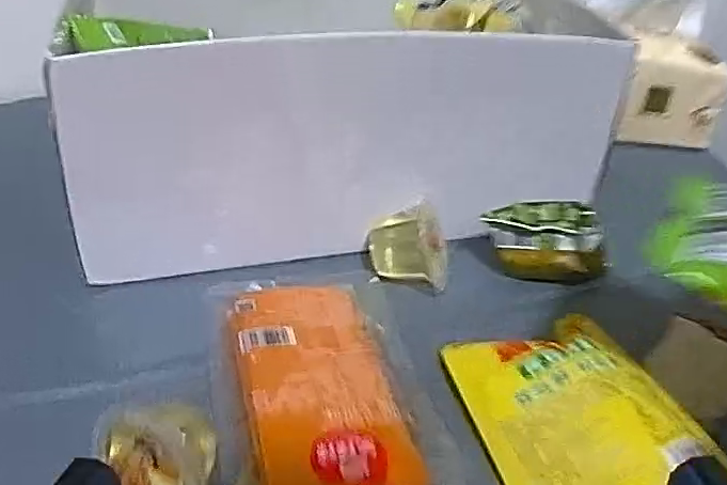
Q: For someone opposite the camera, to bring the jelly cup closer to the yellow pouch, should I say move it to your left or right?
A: left
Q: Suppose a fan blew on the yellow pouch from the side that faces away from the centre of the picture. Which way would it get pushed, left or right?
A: left
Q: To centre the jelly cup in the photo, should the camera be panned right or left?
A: left
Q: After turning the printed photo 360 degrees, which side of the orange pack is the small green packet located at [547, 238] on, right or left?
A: right
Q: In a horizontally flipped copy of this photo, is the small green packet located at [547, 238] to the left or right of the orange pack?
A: left
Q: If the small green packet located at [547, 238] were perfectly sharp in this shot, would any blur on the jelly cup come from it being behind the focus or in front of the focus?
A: in front of the focus
